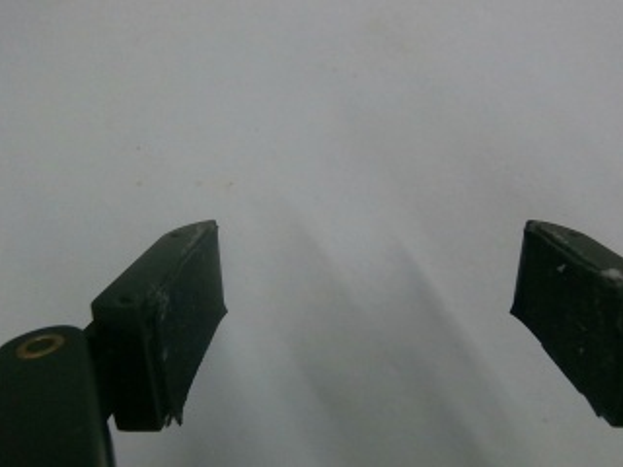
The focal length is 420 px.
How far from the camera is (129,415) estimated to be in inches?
2.78

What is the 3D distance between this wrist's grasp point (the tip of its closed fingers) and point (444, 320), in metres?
0.04

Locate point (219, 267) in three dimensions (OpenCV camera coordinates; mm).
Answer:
(-21, 8, 100)

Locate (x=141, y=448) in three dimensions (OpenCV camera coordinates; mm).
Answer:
(-45, 57, 116)

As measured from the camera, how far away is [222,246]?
0.14m

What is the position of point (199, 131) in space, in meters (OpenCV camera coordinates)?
(-0.039, -0.036, 0.151)

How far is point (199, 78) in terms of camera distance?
160 millimetres

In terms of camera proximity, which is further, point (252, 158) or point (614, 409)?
point (252, 158)

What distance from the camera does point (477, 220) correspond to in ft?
0.47

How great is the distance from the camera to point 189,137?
150mm

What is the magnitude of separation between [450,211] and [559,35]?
10.2 centimetres

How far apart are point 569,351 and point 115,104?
0.16 metres

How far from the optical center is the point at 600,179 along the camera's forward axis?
0.15 metres

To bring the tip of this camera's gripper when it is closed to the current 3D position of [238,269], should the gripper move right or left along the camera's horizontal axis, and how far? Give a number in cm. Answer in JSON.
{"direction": "left", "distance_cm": 4.0}

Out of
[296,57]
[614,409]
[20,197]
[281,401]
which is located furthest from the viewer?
[296,57]

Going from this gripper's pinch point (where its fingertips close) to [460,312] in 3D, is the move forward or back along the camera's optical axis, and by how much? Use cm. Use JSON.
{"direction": "forward", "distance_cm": 1.9}

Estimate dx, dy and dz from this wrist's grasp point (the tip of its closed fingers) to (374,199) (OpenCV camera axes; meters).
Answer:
(0.004, -0.018, 0.032)

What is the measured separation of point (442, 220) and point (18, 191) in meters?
0.14

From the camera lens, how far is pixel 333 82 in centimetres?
16.0

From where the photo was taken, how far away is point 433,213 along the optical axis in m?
0.14

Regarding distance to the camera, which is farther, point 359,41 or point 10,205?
point 359,41

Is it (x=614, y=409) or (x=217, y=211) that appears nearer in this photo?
(x=614, y=409)

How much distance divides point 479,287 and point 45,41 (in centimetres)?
18.0

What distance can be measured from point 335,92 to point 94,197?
0.09 metres

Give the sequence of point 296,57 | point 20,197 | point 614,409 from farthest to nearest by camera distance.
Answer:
point 296,57
point 20,197
point 614,409

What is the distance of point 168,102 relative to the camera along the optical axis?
15.5cm

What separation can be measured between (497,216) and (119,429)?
125 mm
